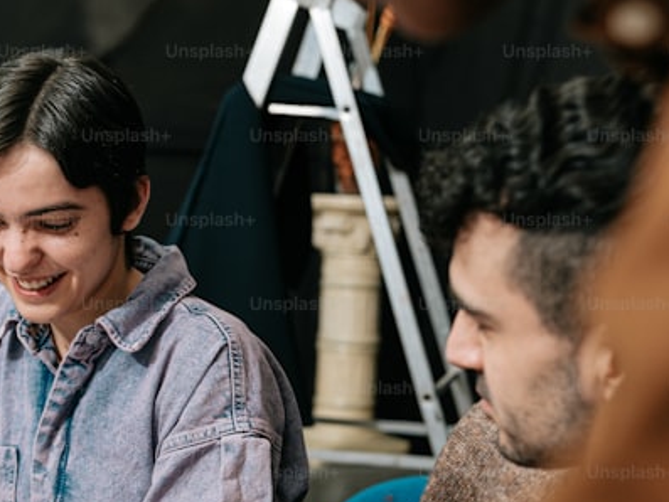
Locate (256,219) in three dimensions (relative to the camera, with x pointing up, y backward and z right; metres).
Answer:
(0.04, -1.30, -0.09)

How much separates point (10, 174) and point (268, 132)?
41 centimetres

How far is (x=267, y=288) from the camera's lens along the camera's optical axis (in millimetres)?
1319

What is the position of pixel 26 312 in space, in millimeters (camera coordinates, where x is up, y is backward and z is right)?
(-56, -966, -284)

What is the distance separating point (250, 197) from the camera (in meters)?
1.29

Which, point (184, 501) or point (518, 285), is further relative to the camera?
point (184, 501)

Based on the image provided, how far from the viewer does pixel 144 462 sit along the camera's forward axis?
0.95m

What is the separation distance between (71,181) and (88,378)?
19cm

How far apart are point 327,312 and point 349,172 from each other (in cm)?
21

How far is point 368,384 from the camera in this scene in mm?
1642

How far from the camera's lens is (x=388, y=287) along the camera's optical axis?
1.39m

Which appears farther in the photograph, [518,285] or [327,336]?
[327,336]

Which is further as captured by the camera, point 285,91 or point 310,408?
point 310,408

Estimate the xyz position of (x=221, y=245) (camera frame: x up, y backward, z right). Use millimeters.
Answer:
(7, -1318, -139)

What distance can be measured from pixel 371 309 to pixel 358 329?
0.04 meters

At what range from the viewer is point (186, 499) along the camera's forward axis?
894 millimetres

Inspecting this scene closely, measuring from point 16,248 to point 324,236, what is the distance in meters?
0.55

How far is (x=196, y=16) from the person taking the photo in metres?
0.34

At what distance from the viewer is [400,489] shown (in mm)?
1083

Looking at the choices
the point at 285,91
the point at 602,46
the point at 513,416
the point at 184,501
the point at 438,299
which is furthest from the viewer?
the point at 438,299

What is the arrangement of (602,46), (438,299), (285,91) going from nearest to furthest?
(602,46) < (285,91) < (438,299)

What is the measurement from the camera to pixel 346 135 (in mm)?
1217

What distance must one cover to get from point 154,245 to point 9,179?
0.18 metres
